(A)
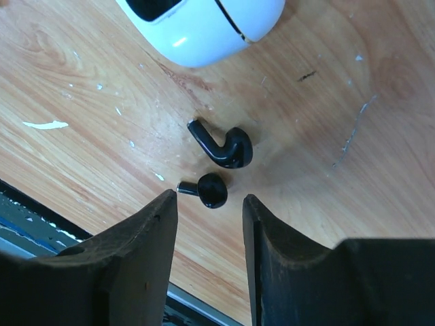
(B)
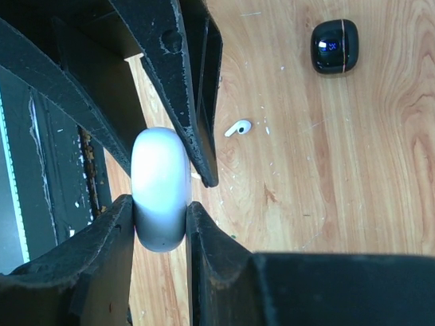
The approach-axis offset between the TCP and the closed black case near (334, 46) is 9 in.
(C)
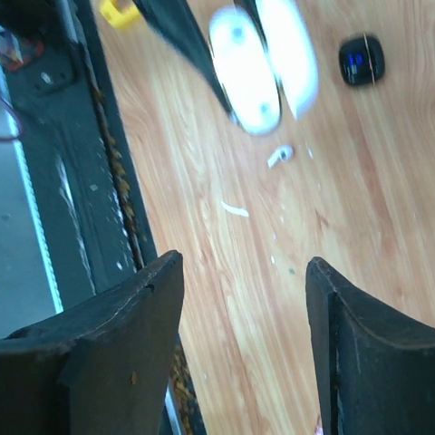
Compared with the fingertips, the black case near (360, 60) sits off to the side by 4 in to the right.
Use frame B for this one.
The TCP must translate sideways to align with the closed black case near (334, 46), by 7 in to the right.
